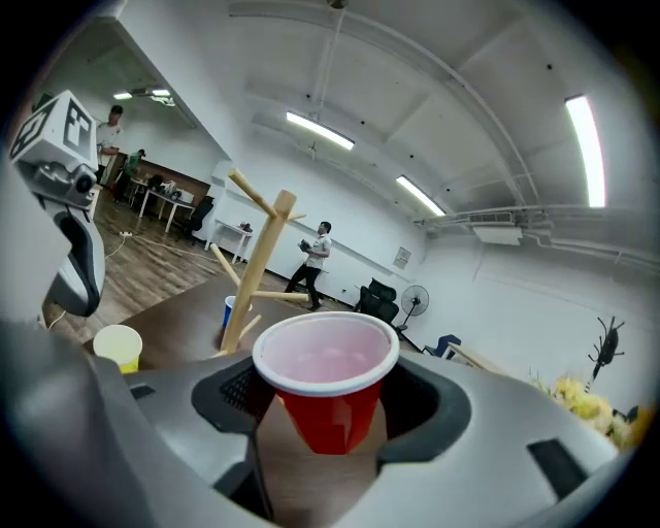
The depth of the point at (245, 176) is 3102 mm.
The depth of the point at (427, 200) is 2384 mm.
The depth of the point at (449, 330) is 2582 mm.
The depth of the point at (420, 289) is 3522 mm.
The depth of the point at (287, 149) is 3105 mm.
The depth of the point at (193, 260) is 2158 mm.
